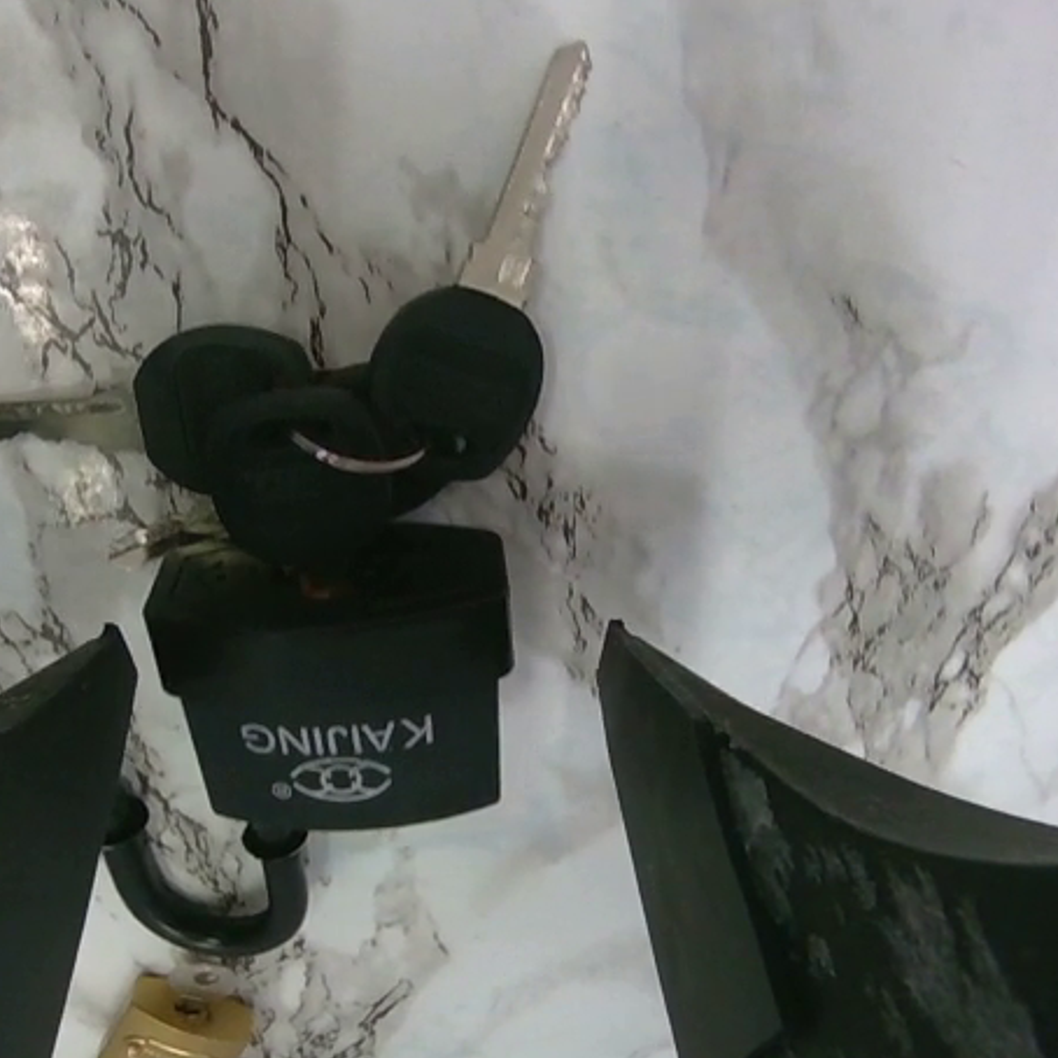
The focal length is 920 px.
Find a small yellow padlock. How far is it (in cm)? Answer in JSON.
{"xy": [178, 1035], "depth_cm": 20.9}
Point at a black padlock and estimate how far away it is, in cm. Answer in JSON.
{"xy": [339, 702], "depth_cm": 14.4}
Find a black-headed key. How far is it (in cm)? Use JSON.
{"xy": [457, 355], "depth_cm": 13.4}
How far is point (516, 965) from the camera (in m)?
0.219
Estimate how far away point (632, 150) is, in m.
0.133
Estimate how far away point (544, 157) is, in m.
0.132
